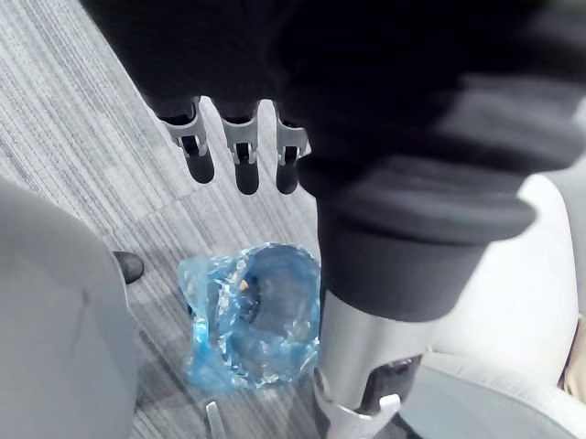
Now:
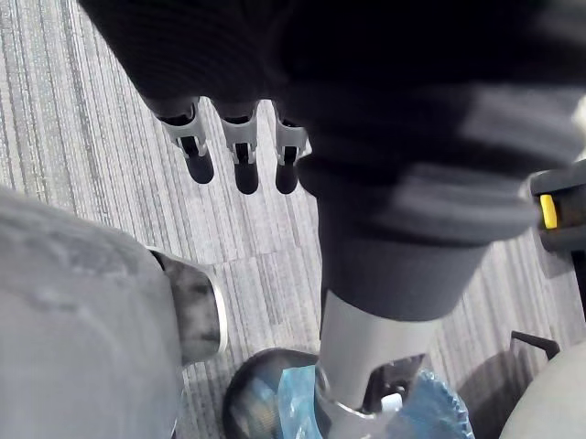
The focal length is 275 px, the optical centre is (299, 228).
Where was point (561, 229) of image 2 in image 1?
hidden
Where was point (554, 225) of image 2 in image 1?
hidden
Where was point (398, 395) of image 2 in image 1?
on the gripper
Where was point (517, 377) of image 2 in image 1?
hidden
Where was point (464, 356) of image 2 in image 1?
hidden
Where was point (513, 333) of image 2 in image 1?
hidden
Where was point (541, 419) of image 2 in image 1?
hidden
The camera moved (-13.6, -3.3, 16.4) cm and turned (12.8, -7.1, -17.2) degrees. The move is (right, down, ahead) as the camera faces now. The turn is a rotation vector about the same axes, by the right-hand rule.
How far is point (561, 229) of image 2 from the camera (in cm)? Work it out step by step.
Same point in image 1: hidden, so can't triangulate
Depth ≈ 102.0 cm
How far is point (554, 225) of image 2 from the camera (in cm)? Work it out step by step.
Same point in image 1: hidden, so can't triangulate
Depth ≈ 99.2 cm
